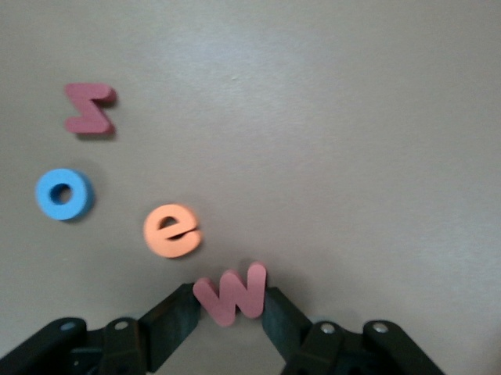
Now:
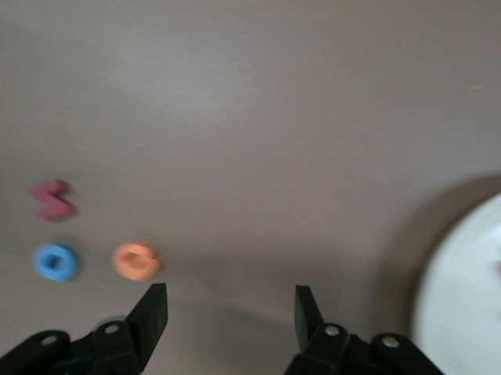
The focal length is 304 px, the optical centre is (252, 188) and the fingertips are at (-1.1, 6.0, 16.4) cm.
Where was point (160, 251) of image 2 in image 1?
[203, 223]
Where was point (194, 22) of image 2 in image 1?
out of view
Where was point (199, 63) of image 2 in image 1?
out of view
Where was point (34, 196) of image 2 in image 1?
[70, 98]
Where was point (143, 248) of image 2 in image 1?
[185, 212]
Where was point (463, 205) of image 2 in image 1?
out of view
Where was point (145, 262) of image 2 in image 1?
[180, 232]
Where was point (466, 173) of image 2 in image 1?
out of view
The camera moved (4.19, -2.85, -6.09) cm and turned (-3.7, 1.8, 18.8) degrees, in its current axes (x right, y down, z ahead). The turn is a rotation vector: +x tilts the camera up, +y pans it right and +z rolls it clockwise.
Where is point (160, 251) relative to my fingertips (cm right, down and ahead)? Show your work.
In image 1: (203, 223)
Lens distortion: small
With the camera's turn undone = (203, 223) rotated by (3.7, -1.8, -18.8) degrees = (204, 219)
Disparity in x = 204 - 160 = 44 px
Pixels from centre = 204 - 252 = -48 px
Depth = (focal length * move right - pixels from centre * move ahead) / disparity = (304 * 4.19 - (-48) * (-6.09)) / 44 = (1273.76 - 292.32) / 44 = 981.44 / 44 = 22.3 cm
Right of the camera = (x - centre x) * depth / focal length = (160 - 252) * 22.3 / 304 = -6.7 cm
Down from the camera = (y - centre y) * depth / focal length = (251 - 188) * 22.3 / 304 = 4.6 cm
Offset = (right, down, depth) - fingertips = (-6.7, 4.6, 22.3) - (-1.1, 6.0, 16.4) = (-5.6, -1.4, 5.9) cm
Between the fingers? no
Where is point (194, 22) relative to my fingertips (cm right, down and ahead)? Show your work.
In image 1: out of view, so can't triangulate
Depth ~ 20.9 cm
Right of the camera ~ -4.0 cm
Down from the camera ~ -11.6 cm
Offset = (right, down, depth) - fingertips = (-4.0, -11.6, 20.9) - (-1.1, 6.0, 16.4) = (-2.9, -17.6, 4.5) cm
Between the fingers? no
